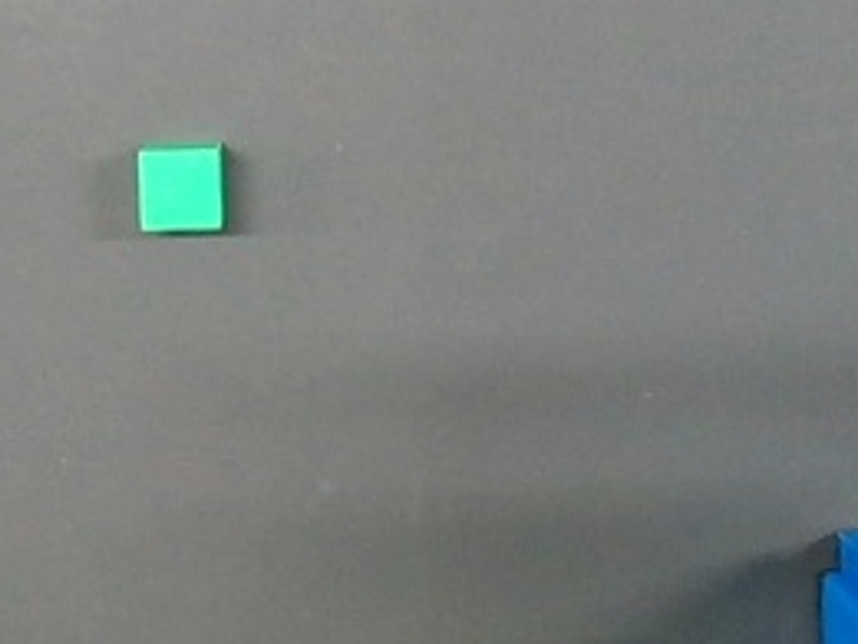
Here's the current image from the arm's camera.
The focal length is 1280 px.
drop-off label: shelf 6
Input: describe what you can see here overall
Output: a small green cube sits on a plain grey surface, towards the upper left. part of something blue pokes in at the bottom right corner, with a dark shadow beside it. the rest of the surface is mostly empty.
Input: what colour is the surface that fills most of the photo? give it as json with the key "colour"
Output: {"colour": "grey"}
Input: Along the viewing direction, how far away is the green cube at pixel column 183, row 193?
Output: ~58 centimetres.
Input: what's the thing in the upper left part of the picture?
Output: a small cube
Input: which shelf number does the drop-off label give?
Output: the label says shelf 6.
Input: Tell me the width of the green cube at pixel column 183, row 193 in the real world.
Output: ~4 centimetres.
